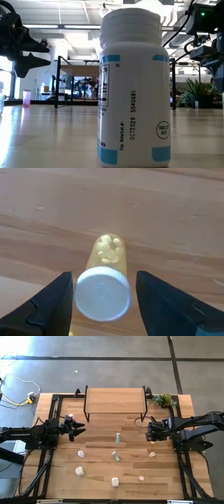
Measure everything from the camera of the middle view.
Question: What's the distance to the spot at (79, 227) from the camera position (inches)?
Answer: approx. 6.2 inches

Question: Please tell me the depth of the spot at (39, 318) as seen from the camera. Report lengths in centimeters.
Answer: approx. 5.9 centimeters

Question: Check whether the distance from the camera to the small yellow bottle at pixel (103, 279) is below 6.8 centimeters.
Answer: nope

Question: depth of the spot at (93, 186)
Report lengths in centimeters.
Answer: approx. 14.6 centimeters

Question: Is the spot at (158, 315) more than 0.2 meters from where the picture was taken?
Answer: nope

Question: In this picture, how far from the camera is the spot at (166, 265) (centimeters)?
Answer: approx. 16.9 centimeters

